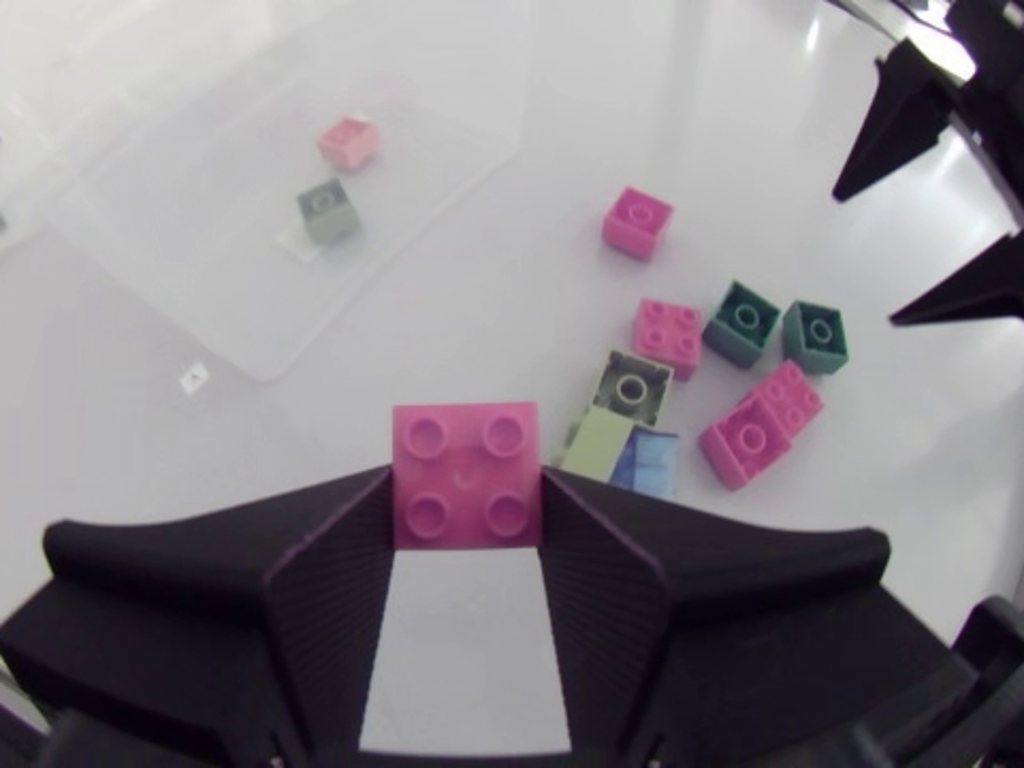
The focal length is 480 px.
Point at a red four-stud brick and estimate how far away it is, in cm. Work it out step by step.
Pixel: (468, 474)
Endpoints: (467, 404), (467, 547)
Size in the image = 547 - 404 = 143 px
Actual size: about 3.1 cm
Depth = focal length * actual size / size in the image = 480 * 3.1 / 143 = 10.4 cm
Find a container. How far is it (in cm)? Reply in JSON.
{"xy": [210, 235], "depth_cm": 15.5}
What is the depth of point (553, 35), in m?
0.399
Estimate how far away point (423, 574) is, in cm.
19.2
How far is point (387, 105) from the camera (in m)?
0.187
